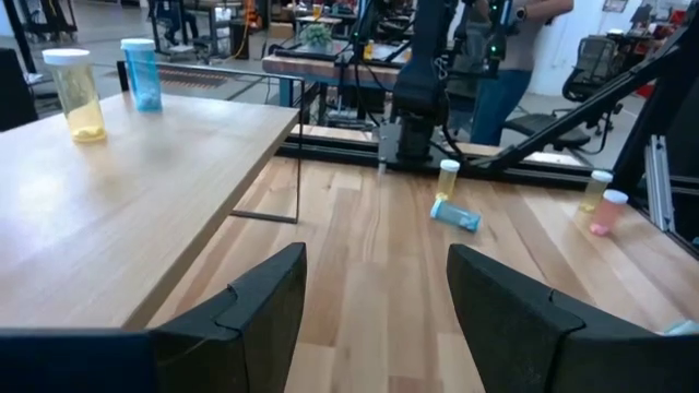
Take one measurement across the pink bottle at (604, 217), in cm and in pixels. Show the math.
Real size ≈ 6.4 cm
Edge pixels: (597, 234), (618, 191)
Size in pixels = √((618 − 597)² + (234 − 191)²) = 48 px
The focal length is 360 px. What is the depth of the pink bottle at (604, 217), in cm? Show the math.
Distance = focal length × real size / size in pixels = 360 × 6.4 / 48 = 48.0 cm
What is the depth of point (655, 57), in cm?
50.2
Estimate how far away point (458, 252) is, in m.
0.10
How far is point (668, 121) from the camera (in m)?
0.54
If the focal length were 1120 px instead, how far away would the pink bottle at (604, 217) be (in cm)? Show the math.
Distance = focal length × real size / size in pixels = 1120 × 6.4 / 48 = 149.3 cm
